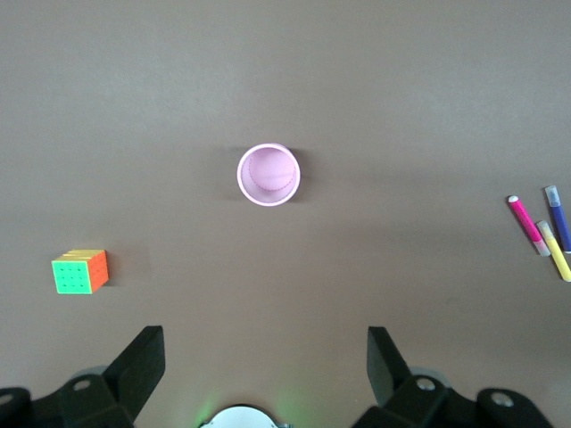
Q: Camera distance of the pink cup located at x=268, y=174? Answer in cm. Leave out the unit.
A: 58.7
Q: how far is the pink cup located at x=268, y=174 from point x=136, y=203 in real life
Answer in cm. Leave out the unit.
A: 24.0
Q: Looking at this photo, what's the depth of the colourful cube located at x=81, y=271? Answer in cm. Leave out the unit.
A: 57.5
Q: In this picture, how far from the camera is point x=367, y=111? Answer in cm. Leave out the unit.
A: 56.5
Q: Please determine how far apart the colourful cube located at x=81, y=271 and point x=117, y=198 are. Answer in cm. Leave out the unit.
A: 13.6
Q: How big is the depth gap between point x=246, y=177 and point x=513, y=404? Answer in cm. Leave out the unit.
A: 45.5
